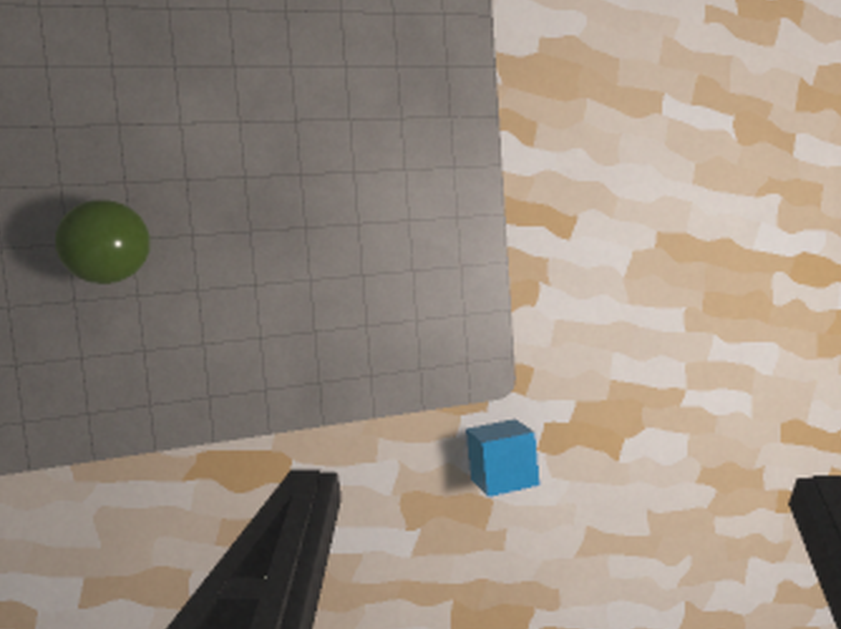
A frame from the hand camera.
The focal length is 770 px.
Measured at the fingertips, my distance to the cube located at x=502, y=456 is 0.331 m.
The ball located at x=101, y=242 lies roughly 0.309 m from the fingertips.
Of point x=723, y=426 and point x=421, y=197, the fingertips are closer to point x=421, y=197.
